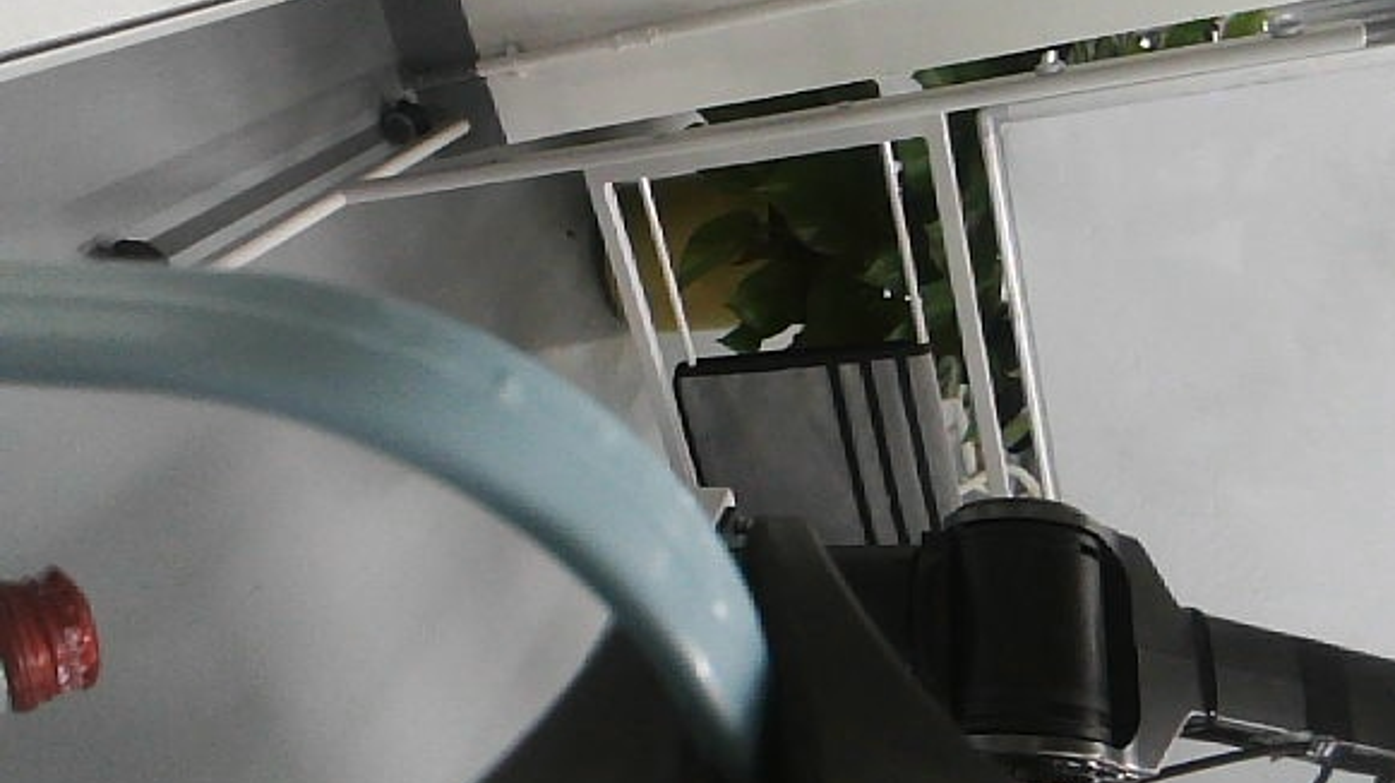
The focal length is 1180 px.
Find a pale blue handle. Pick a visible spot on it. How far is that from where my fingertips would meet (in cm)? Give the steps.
Where the fingertips would meet: at (741, 603), depth ≈ 12.0 cm
Pale blue handle: at (370, 368), depth ≈ 8.0 cm
Forward = object depth − fingertip depth = 8.0 − 12.0 = -4.0 cm
Right of the fingertips ≈ -2.5 cm
Down from the fingertips ≈ -2.6 cm
Distance = √(forward² + right² + down²) = √((-4.0)² + (-2.5)² + (-2.6)²) = 5.4 cm
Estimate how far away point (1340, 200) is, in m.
1.04
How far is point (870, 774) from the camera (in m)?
0.07
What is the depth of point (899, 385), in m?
1.24
